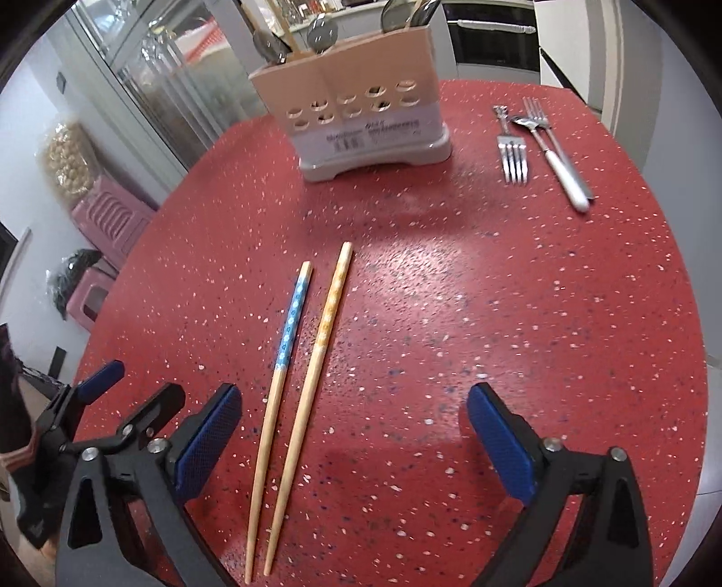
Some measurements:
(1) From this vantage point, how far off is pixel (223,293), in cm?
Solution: It's about 22.9 cm away.
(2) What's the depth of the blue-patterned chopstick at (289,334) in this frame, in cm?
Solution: The camera is 17.9 cm from the blue-patterned chopstick at (289,334).
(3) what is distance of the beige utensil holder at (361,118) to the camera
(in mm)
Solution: It's roughly 195 mm from the lens.
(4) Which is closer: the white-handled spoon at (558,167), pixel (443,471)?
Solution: Pixel (443,471) is the nearer one.
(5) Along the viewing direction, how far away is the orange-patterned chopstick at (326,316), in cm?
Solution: Depth: 17.5 cm.
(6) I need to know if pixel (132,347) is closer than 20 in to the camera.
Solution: yes
